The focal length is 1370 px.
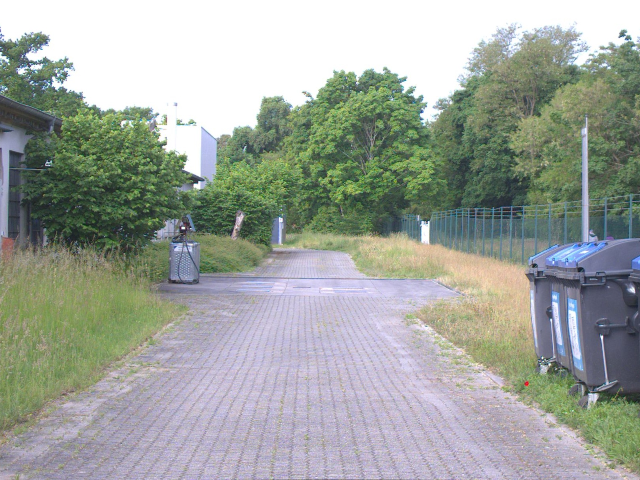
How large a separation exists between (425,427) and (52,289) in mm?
7229

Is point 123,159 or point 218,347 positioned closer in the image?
point 218,347

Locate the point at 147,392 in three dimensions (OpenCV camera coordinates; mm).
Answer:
(-1667, 1466, 13267)

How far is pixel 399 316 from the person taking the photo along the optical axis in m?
26.5

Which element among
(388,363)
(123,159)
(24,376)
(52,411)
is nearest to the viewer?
(52,411)

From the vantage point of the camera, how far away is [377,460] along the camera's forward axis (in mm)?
9345

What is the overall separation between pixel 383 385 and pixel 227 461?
5.26 metres

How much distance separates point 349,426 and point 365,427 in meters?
0.15

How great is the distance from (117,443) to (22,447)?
807mm

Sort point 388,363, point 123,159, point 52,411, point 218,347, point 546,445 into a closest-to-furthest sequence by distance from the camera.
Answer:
1. point 546,445
2. point 52,411
3. point 388,363
4. point 218,347
5. point 123,159

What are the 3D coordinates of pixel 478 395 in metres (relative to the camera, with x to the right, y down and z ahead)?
(1.59, 1.54, 13.69)

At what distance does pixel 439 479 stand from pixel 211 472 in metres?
1.51

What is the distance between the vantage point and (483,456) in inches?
380

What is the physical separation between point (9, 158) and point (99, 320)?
13619 millimetres

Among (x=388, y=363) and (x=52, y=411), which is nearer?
(x=52, y=411)

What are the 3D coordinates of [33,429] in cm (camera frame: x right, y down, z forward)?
(-219, 144, 1050)

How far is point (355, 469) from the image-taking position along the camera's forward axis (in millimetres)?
9125

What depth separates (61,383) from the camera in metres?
12.8

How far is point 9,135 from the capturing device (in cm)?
2987

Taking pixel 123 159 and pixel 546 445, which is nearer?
pixel 546 445

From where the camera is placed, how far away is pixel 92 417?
11.4 meters

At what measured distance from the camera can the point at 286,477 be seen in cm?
877

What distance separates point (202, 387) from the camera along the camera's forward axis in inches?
552
